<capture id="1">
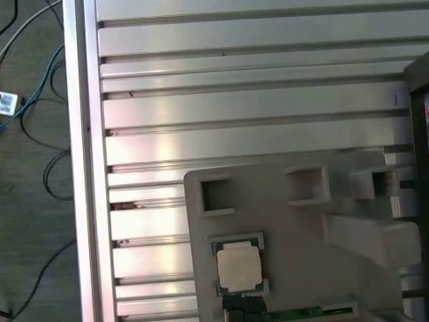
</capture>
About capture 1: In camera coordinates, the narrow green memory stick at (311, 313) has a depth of 34.3 cm.
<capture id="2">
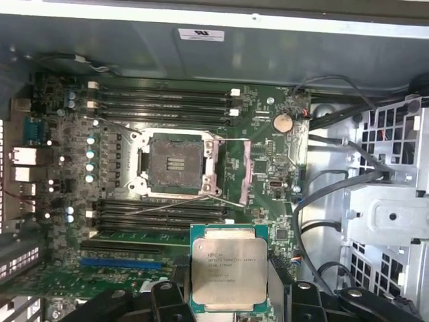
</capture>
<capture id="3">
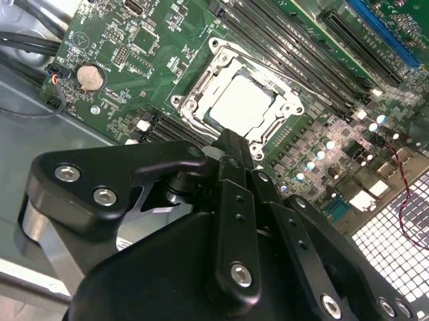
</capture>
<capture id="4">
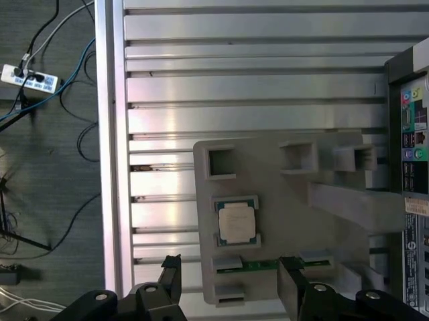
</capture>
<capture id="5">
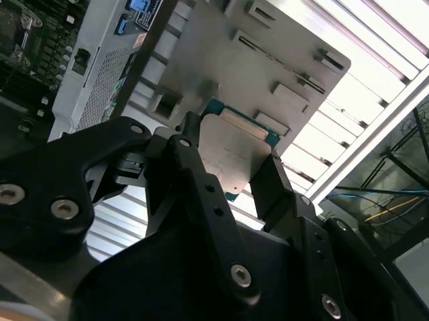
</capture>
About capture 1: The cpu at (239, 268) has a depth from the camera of 34.5 cm.
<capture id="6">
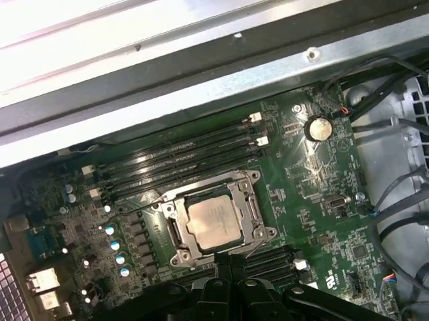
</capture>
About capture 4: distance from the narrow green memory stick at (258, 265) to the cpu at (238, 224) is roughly 5.8 cm
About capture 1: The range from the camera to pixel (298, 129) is 38.0 cm.
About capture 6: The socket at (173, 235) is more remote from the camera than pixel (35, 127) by 15.3 cm.
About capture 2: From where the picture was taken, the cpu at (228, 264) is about 14.6 cm away.
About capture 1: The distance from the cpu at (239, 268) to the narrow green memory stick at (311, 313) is 8.6 cm.
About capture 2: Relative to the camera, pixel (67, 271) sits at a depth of 27.2 cm.
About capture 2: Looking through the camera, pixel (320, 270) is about 29.0 cm away.
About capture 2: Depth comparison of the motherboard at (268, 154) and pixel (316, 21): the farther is the motherboard at (268, 154).
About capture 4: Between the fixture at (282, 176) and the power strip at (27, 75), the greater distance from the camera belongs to the power strip.
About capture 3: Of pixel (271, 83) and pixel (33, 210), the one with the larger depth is pixel (271, 83).
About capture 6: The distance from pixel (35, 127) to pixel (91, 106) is 2.1 cm.
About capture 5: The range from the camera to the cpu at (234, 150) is 14.5 cm.
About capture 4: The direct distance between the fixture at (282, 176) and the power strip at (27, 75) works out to 122.6 cm.
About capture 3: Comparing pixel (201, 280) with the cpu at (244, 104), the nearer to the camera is pixel (201, 280).
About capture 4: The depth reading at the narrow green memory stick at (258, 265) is 32.2 cm.
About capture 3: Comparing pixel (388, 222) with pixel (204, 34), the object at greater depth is pixel (388, 222).
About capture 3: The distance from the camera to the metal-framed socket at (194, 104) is 22.6 cm.
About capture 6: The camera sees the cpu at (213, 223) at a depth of 23.9 cm.
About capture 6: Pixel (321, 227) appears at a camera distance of 25.0 cm.
